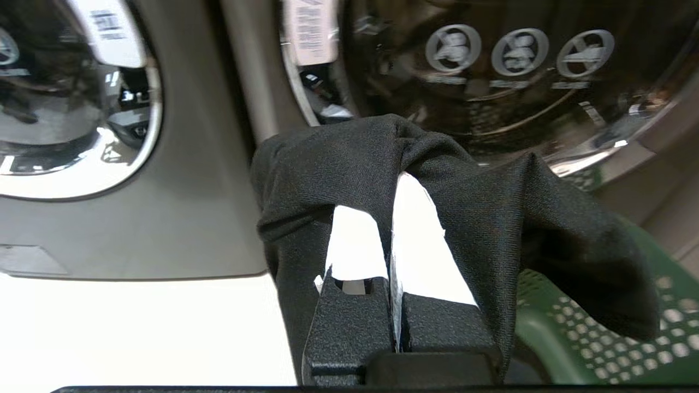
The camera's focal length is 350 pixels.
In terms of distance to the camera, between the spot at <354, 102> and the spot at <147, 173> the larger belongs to the spot at <147, 173>.
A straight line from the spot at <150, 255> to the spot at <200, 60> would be 470mm long.
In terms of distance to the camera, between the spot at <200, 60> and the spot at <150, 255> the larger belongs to the spot at <150, 255>.
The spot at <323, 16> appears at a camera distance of 379mm.
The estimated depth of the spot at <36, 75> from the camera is 470mm.
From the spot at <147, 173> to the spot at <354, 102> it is 371mm.
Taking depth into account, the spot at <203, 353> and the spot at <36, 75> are 551mm apart.
